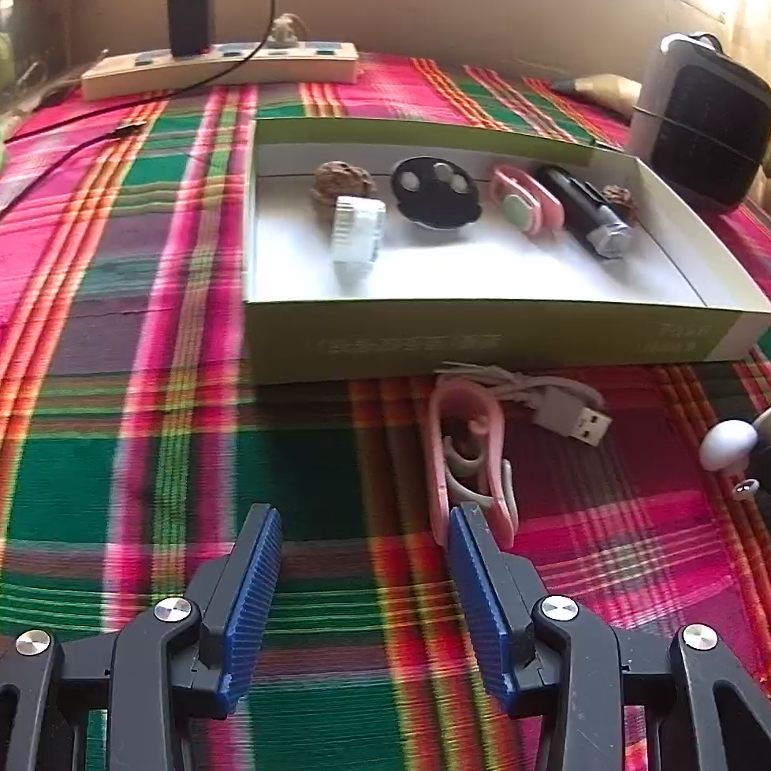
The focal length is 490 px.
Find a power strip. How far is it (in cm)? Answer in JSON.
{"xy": [316, 60], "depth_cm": 35.1}
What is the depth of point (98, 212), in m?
0.22
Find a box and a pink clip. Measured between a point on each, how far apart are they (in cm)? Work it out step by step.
Box: at (373, 316), depth ~ 14.0 cm
Pink clip: at (456, 398), depth ~ 15.0 cm
Difference across the image ~ 3.6 cm
Depth difference = 15.0 - 14.0 = 1.0 cm
Distance = sqrt(difference across the image**2 + depth difference**2) = sqrt(3.6**2 + 1.0**2) = 3.7 cm
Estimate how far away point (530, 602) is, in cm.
8.1
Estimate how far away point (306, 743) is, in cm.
9.6
